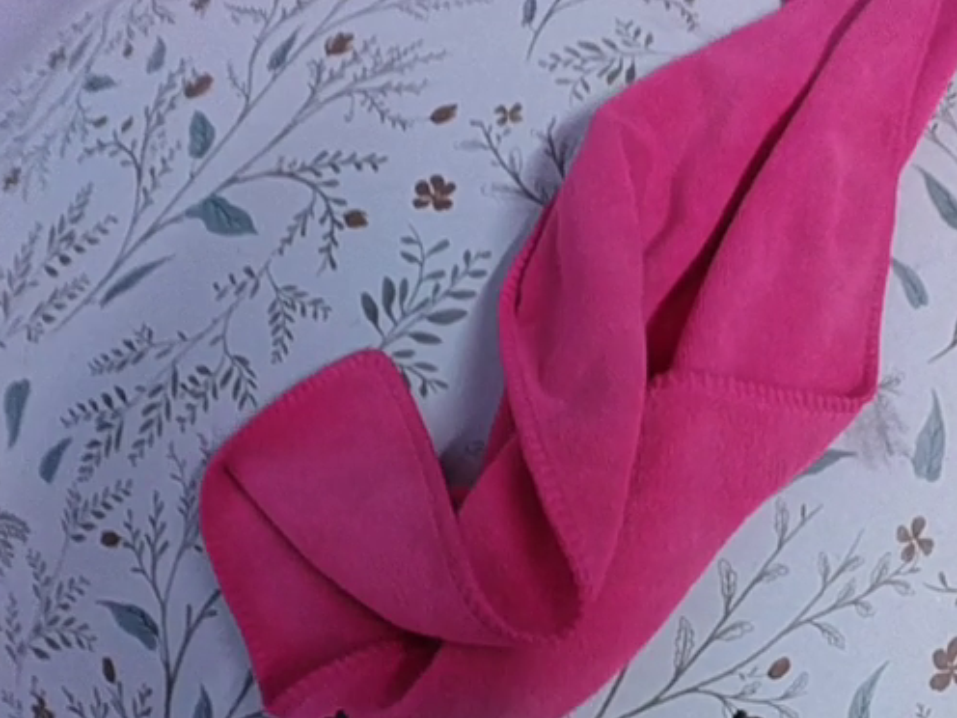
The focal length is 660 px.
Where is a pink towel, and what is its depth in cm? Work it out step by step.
Position in the image: (689, 307)
Edges: (539, 226), (774, 489)
Apparent size = √((774 - 539)² + (489 - 226)²) = 353 px
True size ≈ 11.5 cm
Distance = focal length × true size / apparent size = 660 × 11.5 / 353 = 21.5 cm
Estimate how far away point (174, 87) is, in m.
0.264
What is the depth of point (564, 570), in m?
0.175
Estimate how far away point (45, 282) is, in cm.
24.3
